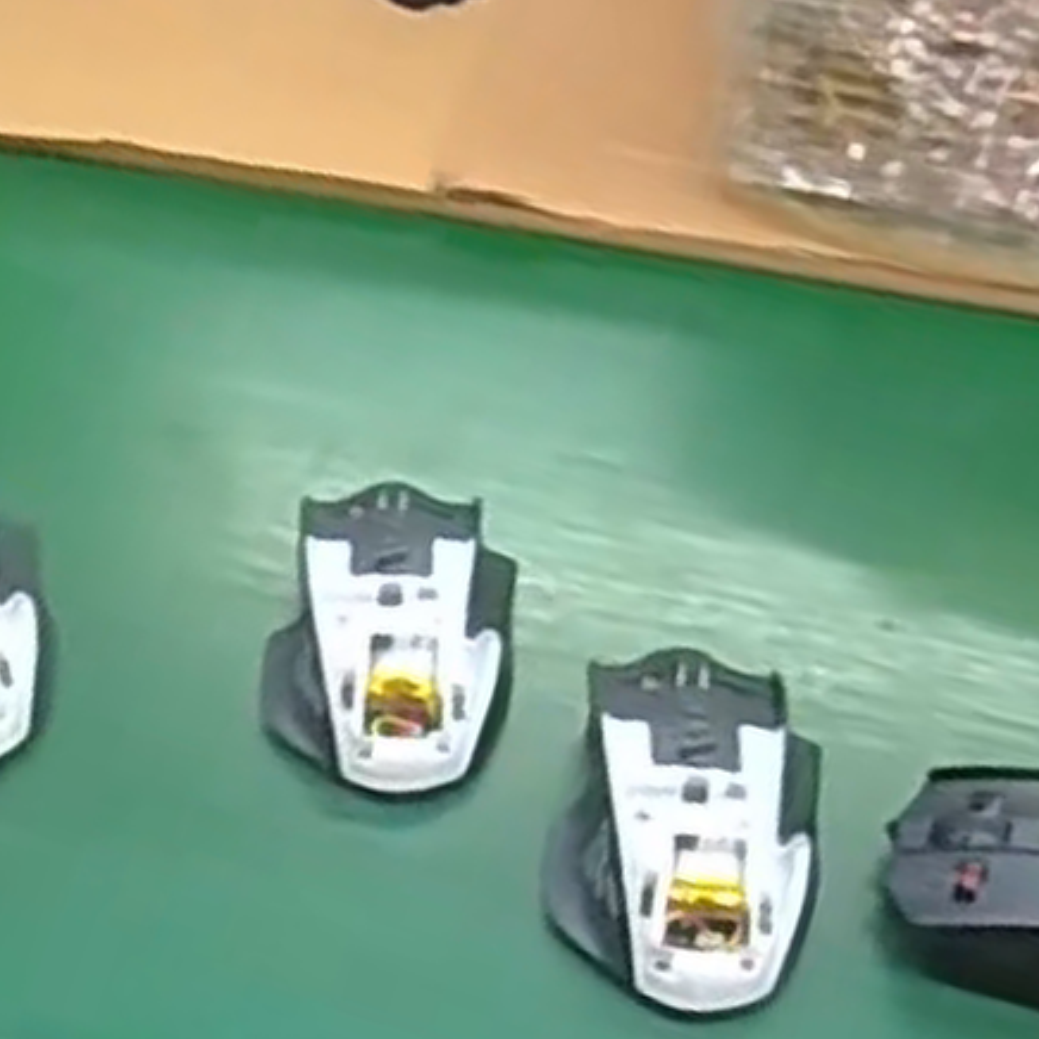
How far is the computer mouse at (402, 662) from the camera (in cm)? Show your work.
Edge pixels: (386, 483), (386, 801)
Actual size ~ 9.8 cm
Size in the image = 801 - 483 = 318 px
Focal length ~ 1840 px
Depth = focal length * actual size / size in the image = 1840 * 9.8 / 318 = 56.7 cm
